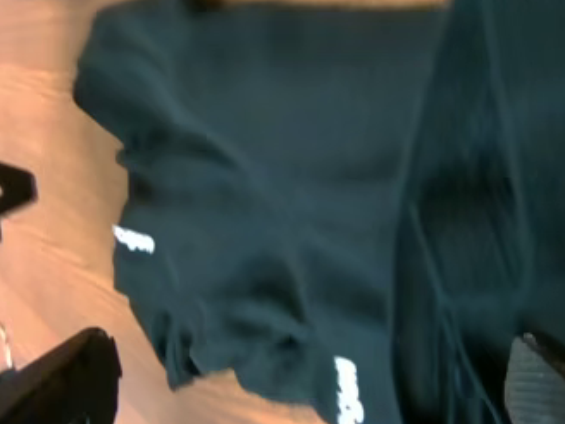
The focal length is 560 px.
[request] gripper to the black fabric seen at (254, 97): go left or go right?
[reply] left
[request] Where is the black fabric seen at (254, 97) vertically relative to where my hand is pointing, in the wrist camera image? Use cm. Just the number. Count down as positive.
[reply] -0.3
[request] What's the forward offset of the black fabric seen at (254, 97) from the fingertips along the tool axis? Use cm. Just the number.
[reply] 12.9
